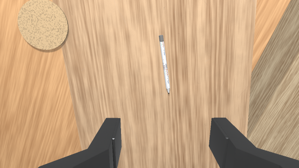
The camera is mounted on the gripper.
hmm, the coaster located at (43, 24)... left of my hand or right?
left
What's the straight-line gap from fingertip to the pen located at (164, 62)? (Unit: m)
0.295 meters
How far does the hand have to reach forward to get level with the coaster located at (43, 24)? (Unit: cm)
29.8 centimeters
